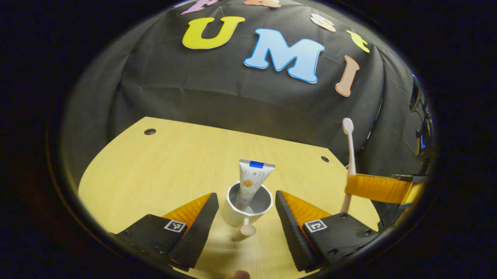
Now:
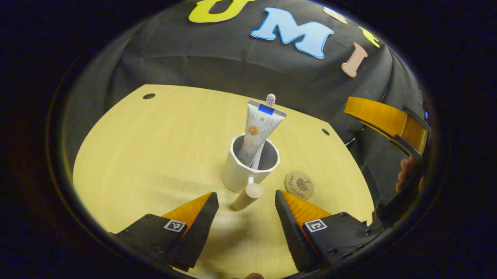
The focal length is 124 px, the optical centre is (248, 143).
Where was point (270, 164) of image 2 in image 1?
[264, 206]
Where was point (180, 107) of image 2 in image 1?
[180, 145]
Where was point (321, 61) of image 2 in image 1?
[314, 86]
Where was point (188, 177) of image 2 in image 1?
hidden
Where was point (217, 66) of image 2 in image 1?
[214, 102]
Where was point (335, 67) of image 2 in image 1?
[329, 90]
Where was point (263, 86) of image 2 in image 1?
[259, 120]
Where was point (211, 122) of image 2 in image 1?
[210, 162]
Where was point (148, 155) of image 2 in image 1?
[152, 194]
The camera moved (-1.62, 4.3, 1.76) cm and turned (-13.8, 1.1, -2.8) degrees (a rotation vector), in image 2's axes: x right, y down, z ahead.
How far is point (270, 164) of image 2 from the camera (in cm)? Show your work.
In image 1: (264, 206)
Lens distortion: too large to triangulate
Estimated depth ≈ 19.9 cm
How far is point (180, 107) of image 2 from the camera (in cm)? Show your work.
In image 1: (180, 145)
Lens distortion: too large to triangulate
Estimated depth ≈ 36.0 cm
